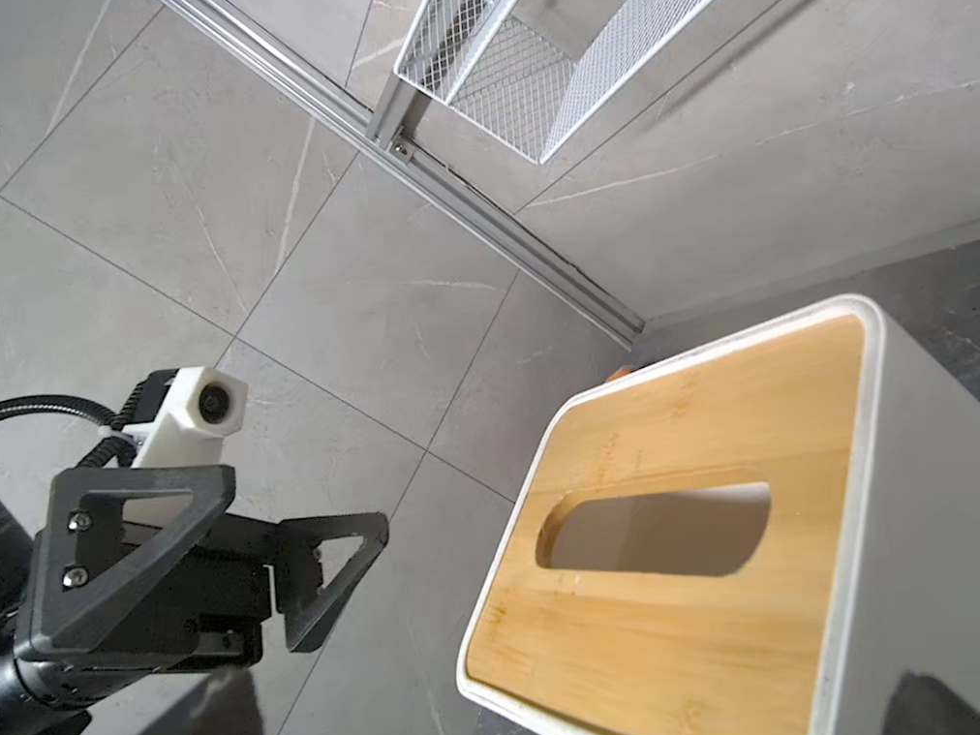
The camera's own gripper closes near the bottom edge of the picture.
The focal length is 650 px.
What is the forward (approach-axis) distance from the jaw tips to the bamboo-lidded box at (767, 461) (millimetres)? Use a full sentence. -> Depth-wise, along the approach, the bamboo-lidded box at (767, 461) lies in front of the fingers by 82 millimetres.
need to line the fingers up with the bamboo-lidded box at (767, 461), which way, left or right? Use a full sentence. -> In the photo, the bamboo-lidded box at (767, 461) is found to the right of the gripper.
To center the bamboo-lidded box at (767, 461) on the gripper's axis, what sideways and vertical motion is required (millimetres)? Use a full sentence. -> In the end effector's frame, pointing the fingers straight at the bamboo-lidded box at (767, 461) calls for a shift of 49 millimetres to the right and 21 millimetres down.
